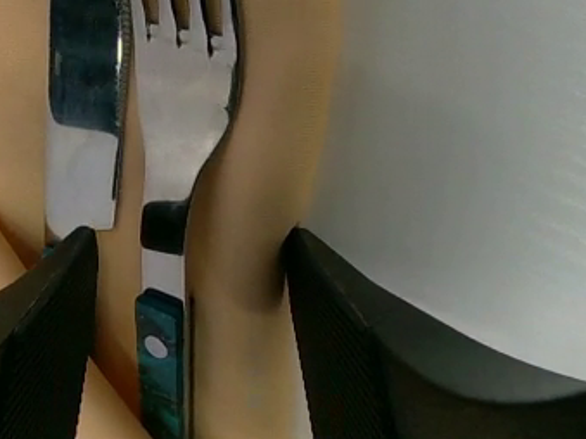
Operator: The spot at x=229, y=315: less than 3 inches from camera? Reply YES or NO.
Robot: NO
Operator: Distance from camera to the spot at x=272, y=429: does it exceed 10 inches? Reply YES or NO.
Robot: NO
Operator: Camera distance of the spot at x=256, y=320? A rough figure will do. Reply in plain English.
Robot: That's 6 inches.
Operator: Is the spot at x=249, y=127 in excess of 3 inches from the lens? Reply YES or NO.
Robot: YES
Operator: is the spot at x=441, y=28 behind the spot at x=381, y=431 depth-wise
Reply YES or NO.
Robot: YES
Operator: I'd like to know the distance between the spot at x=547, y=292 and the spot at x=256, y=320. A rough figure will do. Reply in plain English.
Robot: That's roughly 2 inches.
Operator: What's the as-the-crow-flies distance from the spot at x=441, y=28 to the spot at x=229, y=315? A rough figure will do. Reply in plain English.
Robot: Just about 3 inches.
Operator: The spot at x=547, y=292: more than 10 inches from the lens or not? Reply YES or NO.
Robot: NO
